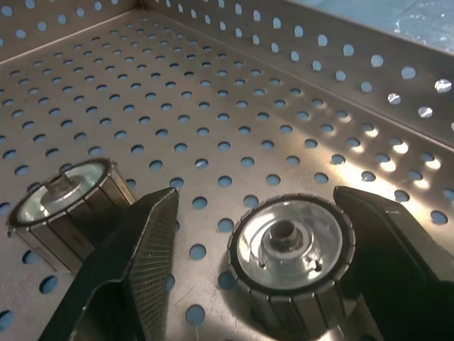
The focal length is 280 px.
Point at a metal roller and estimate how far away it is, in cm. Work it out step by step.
Pixel: (69, 214)
Endpoints: (34, 251), (113, 162)
Apparent span = sqrt((113 - 34)^2 + (251 - 162)^2) = 119 px
True span: about 4.0 cm
Distance from the camera = focal length * true span / apparent span = 280 * 4.0 / 119 = 9.4 cm
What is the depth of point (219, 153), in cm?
14.0
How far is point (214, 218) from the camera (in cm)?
11.6
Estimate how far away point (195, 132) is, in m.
0.149
